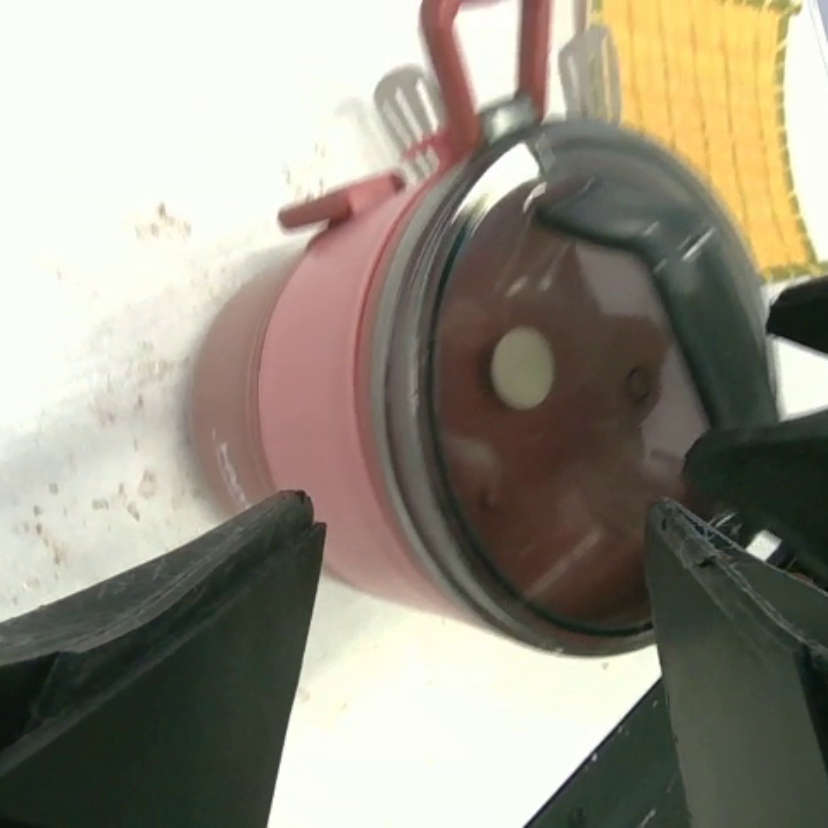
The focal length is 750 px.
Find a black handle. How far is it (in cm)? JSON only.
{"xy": [601, 211], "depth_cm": 17.4}
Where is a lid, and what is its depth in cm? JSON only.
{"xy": [575, 352], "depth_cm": 19.1}
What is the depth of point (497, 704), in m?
0.396
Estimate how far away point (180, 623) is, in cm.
8.7
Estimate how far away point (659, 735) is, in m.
0.470
